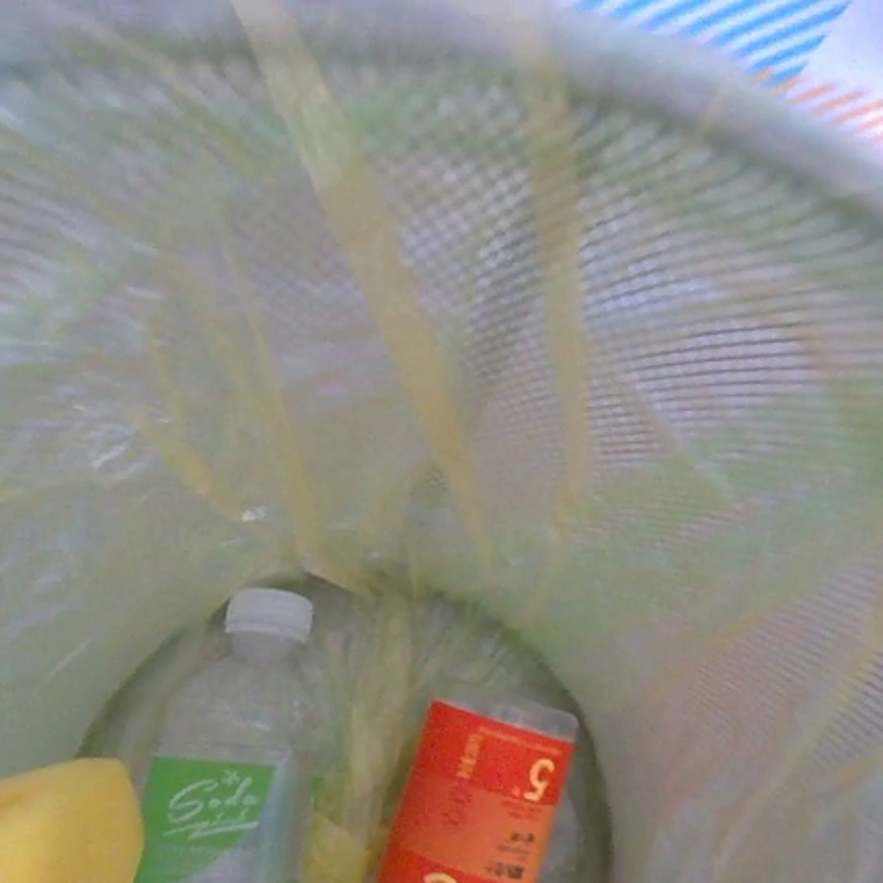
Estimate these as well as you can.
With the picture turned half a revolution, where would the gripper lie relative to the green-labelled bottle at pixel x=218, y=822, right or left? left
If you guide a person facing the camera toward the green-labelled bottle at pixel x=218, y=822 by clock directions, with 12 straight ahead, is it closer to 9 o'clock or 3 o'clock? 3 o'clock
